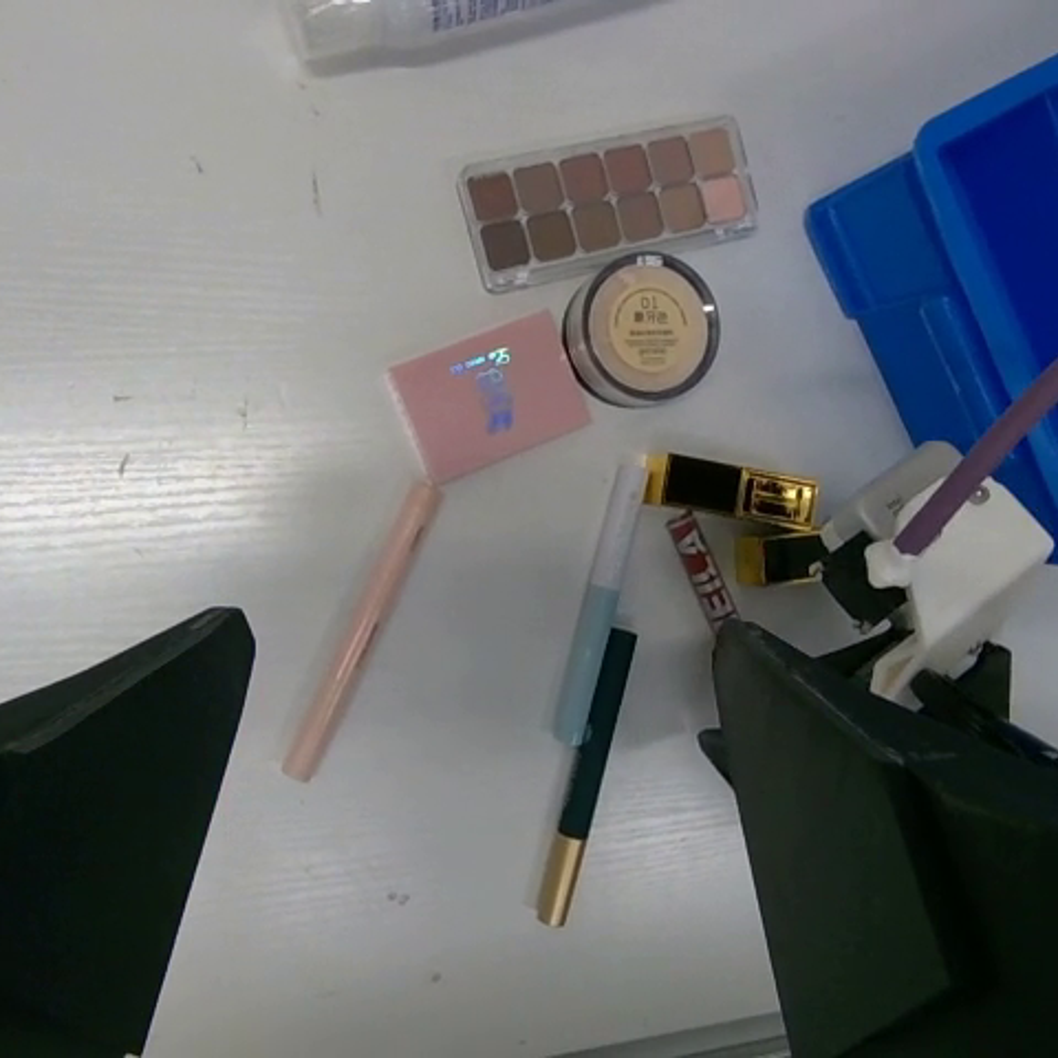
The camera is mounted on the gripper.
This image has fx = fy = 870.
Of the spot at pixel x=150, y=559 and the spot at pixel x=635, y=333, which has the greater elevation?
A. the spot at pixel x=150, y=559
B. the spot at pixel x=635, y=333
B. the spot at pixel x=635, y=333
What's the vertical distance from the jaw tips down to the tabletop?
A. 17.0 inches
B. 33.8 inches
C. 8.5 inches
C. 8.5 inches
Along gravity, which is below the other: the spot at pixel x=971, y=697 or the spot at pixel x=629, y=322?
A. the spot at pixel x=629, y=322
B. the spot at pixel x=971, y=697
A. the spot at pixel x=629, y=322
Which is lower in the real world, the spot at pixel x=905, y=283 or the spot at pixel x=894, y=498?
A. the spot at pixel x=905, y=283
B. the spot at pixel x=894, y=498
A. the spot at pixel x=905, y=283
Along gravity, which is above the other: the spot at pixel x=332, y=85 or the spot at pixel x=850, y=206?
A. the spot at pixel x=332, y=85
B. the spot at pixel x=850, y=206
B. the spot at pixel x=850, y=206
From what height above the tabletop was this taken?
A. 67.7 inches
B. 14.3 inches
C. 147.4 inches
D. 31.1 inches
B. 14.3 inches
